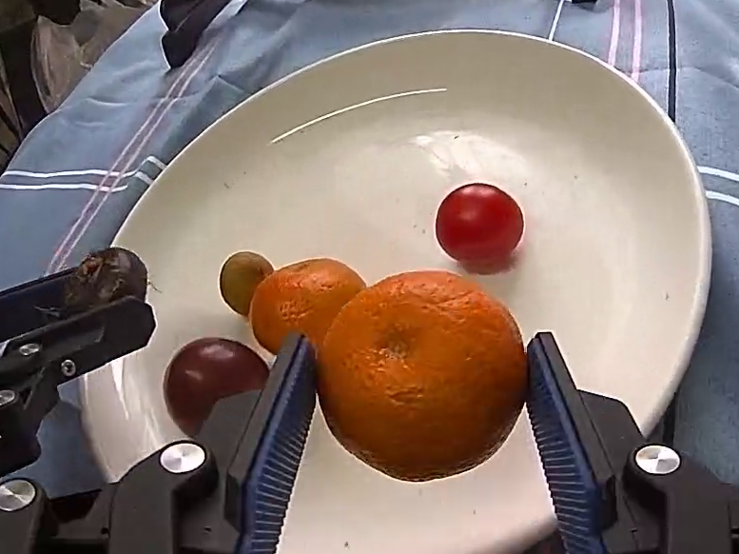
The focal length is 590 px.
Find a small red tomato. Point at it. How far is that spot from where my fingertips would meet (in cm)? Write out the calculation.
Where the fingertips would meet: pixel (425, 362), depth: about 12.9 cm
Small red tomato: pixel (478, 223), depth: about 20.6 cm
Ahead = object depth - fingertip depth = 20.6 - 12.9 = 7.7 cm
Right of the fingertips: about 1.9 cm
Down from the fingertips: about -2.9 cm
Distance = sqrt(ahead^2 + right^2 + down^2) = sqrt(7.7^2 + 1.9^2 + (-2.9)^2) = 8.4 cm
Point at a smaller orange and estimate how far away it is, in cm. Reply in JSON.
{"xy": [301, 301], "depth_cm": 19.3}
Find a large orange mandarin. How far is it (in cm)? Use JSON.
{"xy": [423, 374], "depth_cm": 10.7}
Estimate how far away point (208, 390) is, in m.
0.178
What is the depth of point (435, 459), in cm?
10.5
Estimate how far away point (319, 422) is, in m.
0.195
